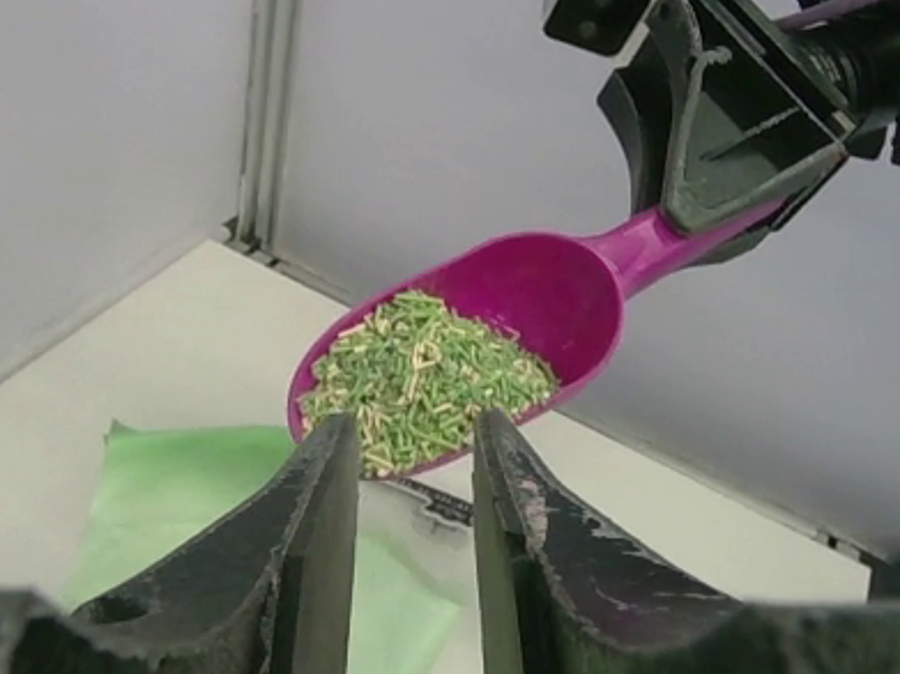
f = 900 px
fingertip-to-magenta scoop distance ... 0.16 m
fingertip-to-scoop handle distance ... 0.19 m
